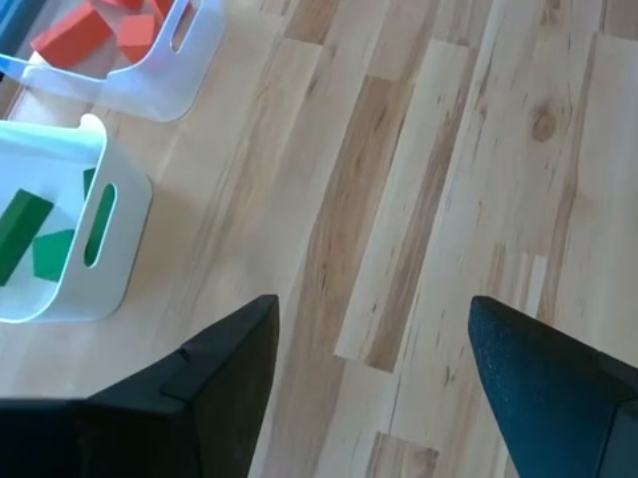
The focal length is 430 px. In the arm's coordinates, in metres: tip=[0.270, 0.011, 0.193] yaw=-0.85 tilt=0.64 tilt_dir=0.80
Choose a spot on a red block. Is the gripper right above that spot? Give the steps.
Red block: pixel (79, 33)
Spot straight below the gripper: (377, 353)
Error right in the picture ≈ -0.251 m
Error up in the picture ≈ 0.267 m
Picture right, in the arm's axes = (cos(yaw), sin(yaw)) = (cos(-0.85), sin(-0.85)) = (0.660, -0.751)
Picture up, in the arm's axes = (-sin(yaw), cos(yaw)) = (0.751, 0.660)
Move = error right · picture right + error up · picture up = -0.251 · (0.660, -0.751) + 0.267 · (0.751, 0.660) = (0.035, 0.365) m
Target = tip + move = (0.270, 0.011) + (0.035, 0.365) = (0.305, 0.376) m
Distance to move = √(0.035² + 0.365²) = 0.367 m
Lined up (within 0.02 m)? 0.367 ≥ 0.02, so no
